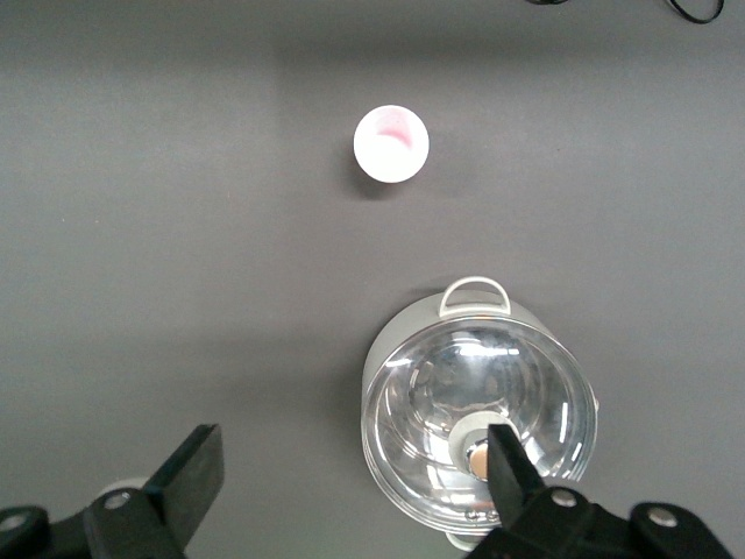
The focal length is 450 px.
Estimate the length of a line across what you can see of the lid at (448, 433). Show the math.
Real span ≈ 23.6 cm
Endpoints: (375, 477), (574, 360)
Span in the image = √((574 − 375)² + (477 − 360)²) = 231 px
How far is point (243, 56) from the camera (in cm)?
52.5
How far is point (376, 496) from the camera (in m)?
0.619
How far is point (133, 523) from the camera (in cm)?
9.7
